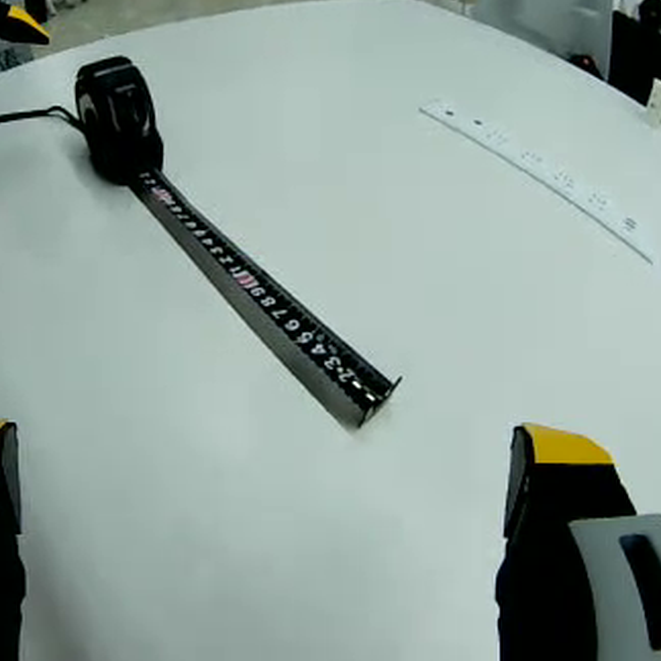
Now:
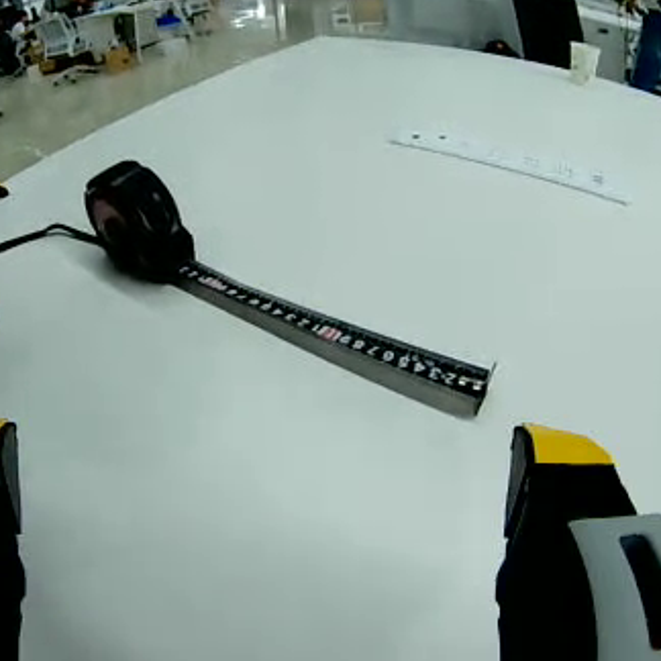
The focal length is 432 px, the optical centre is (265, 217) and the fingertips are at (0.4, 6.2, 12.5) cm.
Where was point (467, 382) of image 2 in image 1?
[362, 386]
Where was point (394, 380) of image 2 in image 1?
[289, 355]
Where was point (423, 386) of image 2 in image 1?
[314, 373]
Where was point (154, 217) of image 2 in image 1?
[122, 114]
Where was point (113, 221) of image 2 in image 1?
[90, 111]
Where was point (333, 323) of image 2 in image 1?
[254, 270]
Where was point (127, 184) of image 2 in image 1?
[109, 77]
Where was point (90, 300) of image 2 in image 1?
[54, 183]
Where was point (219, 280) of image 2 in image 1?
[170, 194]
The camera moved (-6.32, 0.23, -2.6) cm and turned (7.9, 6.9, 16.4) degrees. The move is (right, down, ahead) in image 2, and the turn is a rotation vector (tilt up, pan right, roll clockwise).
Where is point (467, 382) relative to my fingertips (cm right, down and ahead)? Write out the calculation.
Same point in image 1: (362, 386)
Lens distortion: too large to triangulate
Depth by eye ≈ 20.5 cm
Right of the camera ≈ 11.0 cm
Down from the camera ≈ 9.0 cm
Offset = (right, down, depth) − fingertips = (11.0, 9.0, 20.5) − (0.4, 6.2, 12.5) = (10.6, 2.8, 8.0) cm
Would the fingertips close on that exact spot? no
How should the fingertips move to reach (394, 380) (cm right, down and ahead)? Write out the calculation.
Same point in image 1: (289, 355)
Lens distortion: too large to triangulate
Depth by eye ≈ 22.4 cm
Right of the camera ≈ 7.3 cm
Down from the camera ≈ 9.2 cm
Offset = (right, down, depth) − fingertips = (7.3, 9.2, 22.4) − (0.4, 6.2, 12.5) = (6.9, 3.0, 9.9) cm
Would the fingertips close on that exact spot? no
